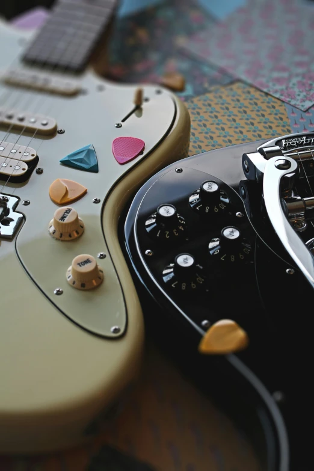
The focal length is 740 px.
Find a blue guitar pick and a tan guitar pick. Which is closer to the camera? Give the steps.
Blue guitar pick: pixel (82, 159), depth ≈ 54.9 cm
Tan guitar pick: pixel (224, 338), depth ≈ 43.4 cm
Depths: 43.4 < 54.9
Closer to the camera: tan guitar pick
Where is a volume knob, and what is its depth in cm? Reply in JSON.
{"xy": [230, 246], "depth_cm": 47.7}
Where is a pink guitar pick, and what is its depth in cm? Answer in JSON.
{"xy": [127, 148], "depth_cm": 55.8}
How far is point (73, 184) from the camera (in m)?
0.53
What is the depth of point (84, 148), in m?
0.56
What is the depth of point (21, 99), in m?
0.62
